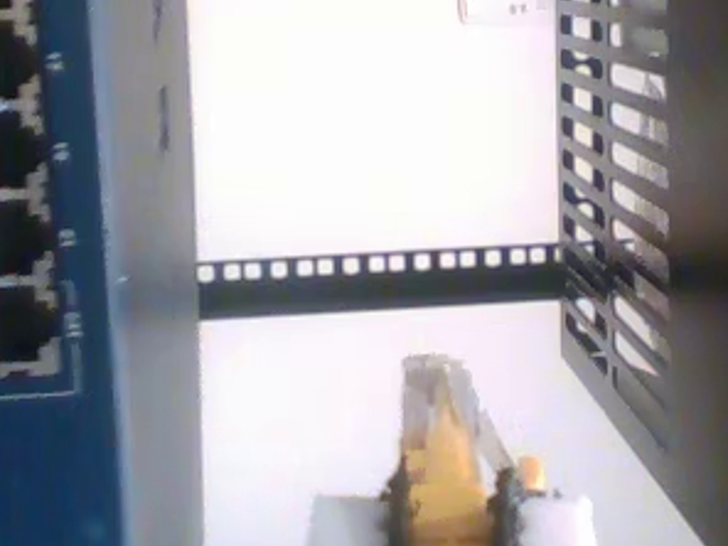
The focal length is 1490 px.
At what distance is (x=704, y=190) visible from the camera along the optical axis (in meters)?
0.433

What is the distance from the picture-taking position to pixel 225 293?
0.977 meters

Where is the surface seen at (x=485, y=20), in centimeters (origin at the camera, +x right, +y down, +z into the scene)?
(27.6, -57.4, 337.7)

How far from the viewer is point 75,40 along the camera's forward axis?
0.237 metres

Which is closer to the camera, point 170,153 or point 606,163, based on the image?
point 170,153

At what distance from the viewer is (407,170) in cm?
339.7

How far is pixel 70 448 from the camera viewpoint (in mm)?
251

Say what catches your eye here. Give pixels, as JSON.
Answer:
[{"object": "blue switch", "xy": [129, 114]}]

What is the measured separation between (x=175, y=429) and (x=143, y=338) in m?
0.086

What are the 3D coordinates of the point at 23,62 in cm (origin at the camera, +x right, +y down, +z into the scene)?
(-5.3, -3.3, 23.7)

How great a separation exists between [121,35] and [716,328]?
225mm

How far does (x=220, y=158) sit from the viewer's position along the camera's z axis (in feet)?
11.143

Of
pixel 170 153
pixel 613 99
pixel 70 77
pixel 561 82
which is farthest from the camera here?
pixel 561 82

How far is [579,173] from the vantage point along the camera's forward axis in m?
0.630

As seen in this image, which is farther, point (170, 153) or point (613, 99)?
point (613, 99)

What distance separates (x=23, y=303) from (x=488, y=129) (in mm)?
3186

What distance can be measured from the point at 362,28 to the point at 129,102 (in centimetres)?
313.7

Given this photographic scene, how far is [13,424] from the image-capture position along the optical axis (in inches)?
9.84
